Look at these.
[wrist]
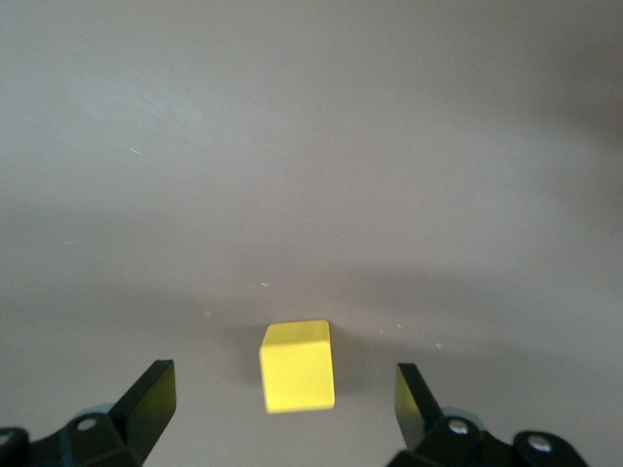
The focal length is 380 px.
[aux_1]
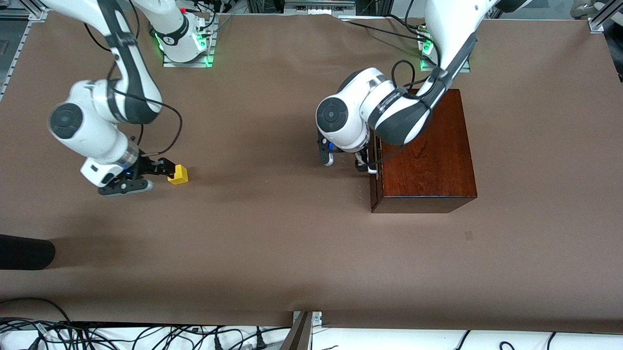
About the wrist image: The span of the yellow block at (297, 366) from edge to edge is 5.0 cm.
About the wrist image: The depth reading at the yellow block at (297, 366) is 26.4 cm.
